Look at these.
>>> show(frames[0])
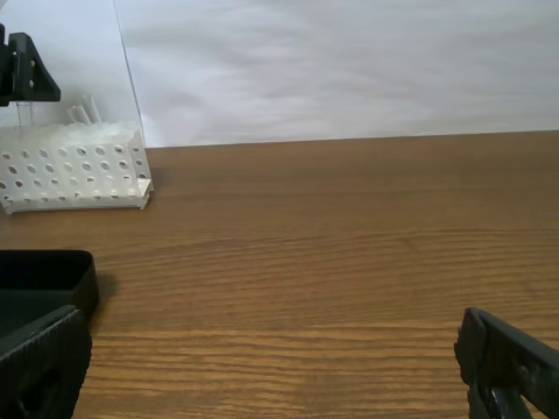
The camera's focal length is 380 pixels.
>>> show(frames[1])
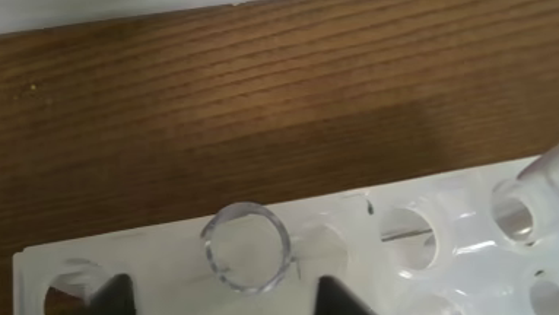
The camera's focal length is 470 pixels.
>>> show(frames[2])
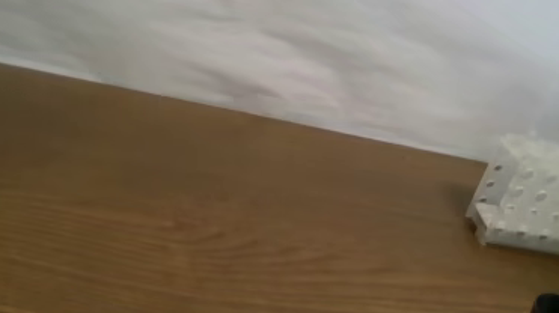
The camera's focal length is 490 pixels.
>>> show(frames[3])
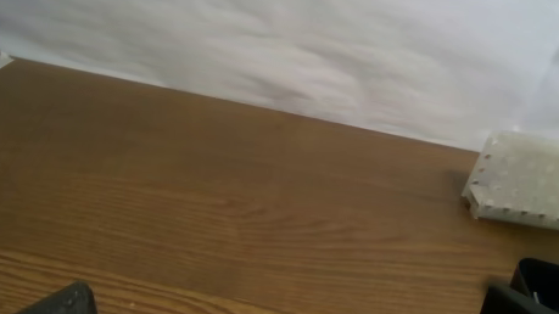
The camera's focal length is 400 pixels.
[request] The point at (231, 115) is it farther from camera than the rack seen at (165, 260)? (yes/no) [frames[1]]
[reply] Yes.
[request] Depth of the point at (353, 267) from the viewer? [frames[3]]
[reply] 35.7 cm.
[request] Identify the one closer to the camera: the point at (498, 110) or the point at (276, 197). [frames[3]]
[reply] The point at (276, 197).
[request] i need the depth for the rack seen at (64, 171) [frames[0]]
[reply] 44.4 cm.
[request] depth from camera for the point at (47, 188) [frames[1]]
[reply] 21.2 cm.
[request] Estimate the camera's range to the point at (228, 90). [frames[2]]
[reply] 63.3 cm.
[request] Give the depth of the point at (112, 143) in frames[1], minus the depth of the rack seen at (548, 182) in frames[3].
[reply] -20.8 cm.
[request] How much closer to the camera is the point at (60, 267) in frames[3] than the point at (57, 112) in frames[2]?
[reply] 23.6 cm.
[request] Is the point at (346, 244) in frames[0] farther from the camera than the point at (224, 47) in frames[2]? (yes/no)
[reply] No.
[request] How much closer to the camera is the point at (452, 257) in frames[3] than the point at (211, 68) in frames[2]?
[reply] 22.9 cm.
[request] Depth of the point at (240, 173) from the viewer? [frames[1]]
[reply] 22.8 cm.
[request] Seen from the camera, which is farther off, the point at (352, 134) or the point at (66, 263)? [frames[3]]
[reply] The point at (352, 134).
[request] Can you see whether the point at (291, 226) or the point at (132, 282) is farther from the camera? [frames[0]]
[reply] The point at (291, 226).
